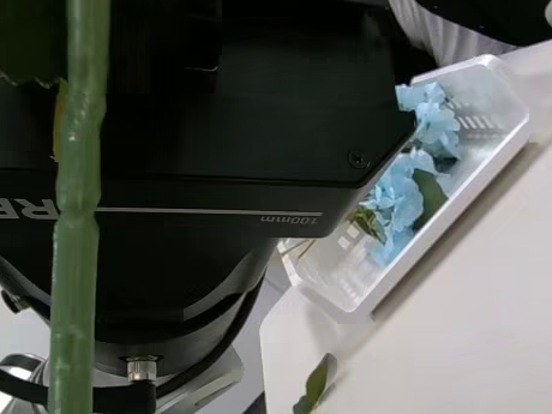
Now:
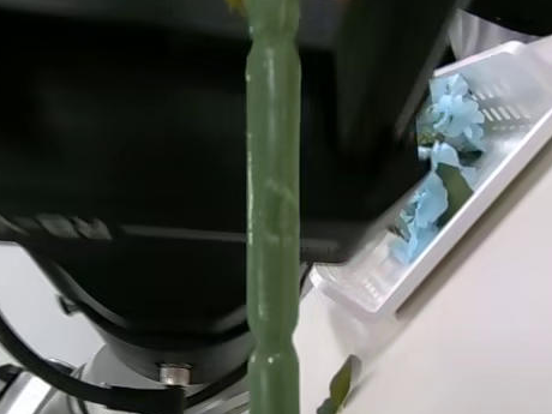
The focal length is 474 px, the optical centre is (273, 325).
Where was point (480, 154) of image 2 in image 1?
[455, 161]
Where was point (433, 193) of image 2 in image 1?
[409, 198]
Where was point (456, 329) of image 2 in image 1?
[428, 331]
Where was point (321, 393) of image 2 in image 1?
[297, 390]
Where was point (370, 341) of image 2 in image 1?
[345, 340]
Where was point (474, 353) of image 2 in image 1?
[444, 354]
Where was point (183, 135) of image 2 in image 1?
moved
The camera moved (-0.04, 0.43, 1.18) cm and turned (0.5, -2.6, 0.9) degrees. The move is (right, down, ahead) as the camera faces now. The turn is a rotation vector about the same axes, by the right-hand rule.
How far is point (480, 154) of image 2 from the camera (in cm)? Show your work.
Match in image 1: (455, 161)
Lens distortion: small
Corrected for the turn = (455, 161) rotated by (-0.5, 2.6, -0.9) degrees = (477, 160)
Parallax in y = 160 - 154 = 6 px, too small to triangulate
Estimated depth ≈ 69.6 cm
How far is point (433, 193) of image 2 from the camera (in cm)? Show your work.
Match in image 1: (409, 198)
Lens distortion: small
Corrected for the turn = (409, 198) rotated by (-0.5, 2.6, -0.9) degrees = (430, 198)
Parallax in y = 198 - 193 = 5 px, too small to triangulate
Estimated depth ≈ 60.6 cm
